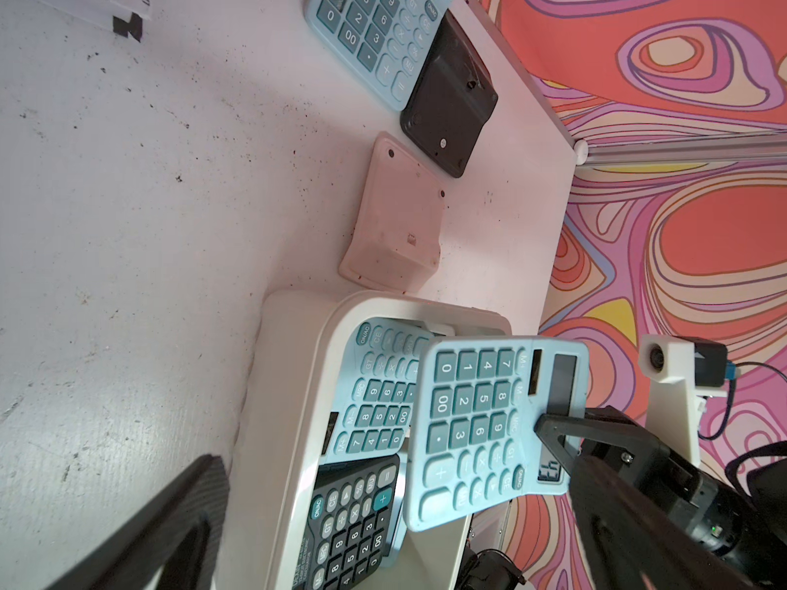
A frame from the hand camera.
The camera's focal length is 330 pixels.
sideways move to the large blue calculator @ 379,33	34 millimeters to the left.
sideways move to the black calculator @ 346,544	62 millimeters to the left.
sideways move to the light-blue calculator @ 490,384	51 millimeters to the right.
forward fingertip travel left to the black calculator @ 346,544	103 millimeters.
